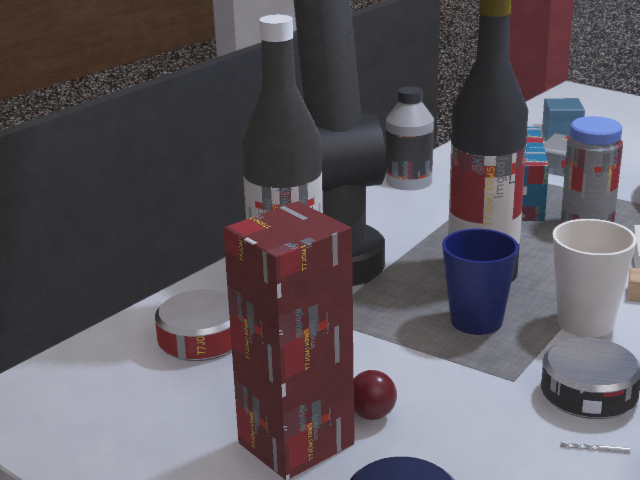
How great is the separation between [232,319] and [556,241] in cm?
34.3

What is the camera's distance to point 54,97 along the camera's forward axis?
434.4 centimetres

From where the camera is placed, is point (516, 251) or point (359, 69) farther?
point (359, 69)

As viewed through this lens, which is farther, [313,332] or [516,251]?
[516,251]

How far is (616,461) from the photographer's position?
2.874 feet

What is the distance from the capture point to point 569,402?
92.5 cm

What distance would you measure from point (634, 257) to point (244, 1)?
3231 mm

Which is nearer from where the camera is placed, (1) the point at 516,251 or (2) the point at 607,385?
(2) the point at 607,385

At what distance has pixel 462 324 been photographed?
105.4 cm

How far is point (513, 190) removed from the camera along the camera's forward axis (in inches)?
43.10

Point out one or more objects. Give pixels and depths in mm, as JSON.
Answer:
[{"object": "can", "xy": [194, 325], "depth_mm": 1016}, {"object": "cup", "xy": [478, 280], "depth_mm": 1018}]

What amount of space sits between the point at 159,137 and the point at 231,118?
13.7cm

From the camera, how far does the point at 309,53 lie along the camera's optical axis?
1091 millimetres

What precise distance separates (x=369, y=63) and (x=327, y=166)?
2.311 feet

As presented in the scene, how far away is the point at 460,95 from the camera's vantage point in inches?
42.43

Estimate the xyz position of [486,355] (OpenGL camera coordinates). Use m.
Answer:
(0.158, -0.109, -1.021)

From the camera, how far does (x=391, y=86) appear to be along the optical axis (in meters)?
1.822

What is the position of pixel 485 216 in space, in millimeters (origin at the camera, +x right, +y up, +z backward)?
(169, 24, -1100)
